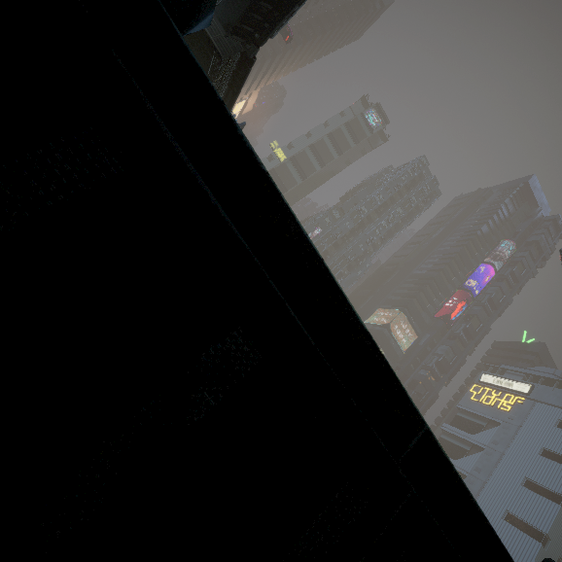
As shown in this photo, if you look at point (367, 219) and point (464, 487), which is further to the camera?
point (367, 219)

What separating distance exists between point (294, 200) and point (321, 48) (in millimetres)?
39634

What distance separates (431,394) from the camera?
71.1 metres

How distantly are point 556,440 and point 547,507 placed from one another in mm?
10887

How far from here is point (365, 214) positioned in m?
71.6

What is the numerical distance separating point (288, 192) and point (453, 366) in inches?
2208

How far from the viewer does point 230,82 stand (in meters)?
12.5

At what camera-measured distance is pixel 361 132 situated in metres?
75.5

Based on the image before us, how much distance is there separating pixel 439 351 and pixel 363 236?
33.4 meters

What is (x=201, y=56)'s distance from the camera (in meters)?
11.7

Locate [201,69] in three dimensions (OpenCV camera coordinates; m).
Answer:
(-0.36, -0.96, 1.40)

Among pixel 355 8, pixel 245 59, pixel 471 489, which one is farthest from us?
pixel 355 8

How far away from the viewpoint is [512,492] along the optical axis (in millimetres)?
48018

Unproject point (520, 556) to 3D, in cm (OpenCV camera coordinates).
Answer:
(3161, 3633, 4172)

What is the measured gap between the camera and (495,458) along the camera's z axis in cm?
5331

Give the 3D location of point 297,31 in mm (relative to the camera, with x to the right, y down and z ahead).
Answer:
(3493, -53578, 66261)

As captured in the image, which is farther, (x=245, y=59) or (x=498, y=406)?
(x=498, y=406)

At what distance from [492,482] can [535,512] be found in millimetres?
6343

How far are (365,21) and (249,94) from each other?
35339 millimetres

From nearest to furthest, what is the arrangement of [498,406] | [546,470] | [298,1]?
[298,1] → [546,470] → [498,406]

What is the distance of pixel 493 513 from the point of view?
47175 mm

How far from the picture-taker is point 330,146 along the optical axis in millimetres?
71667

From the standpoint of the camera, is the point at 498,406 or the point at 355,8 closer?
the point at 498,406
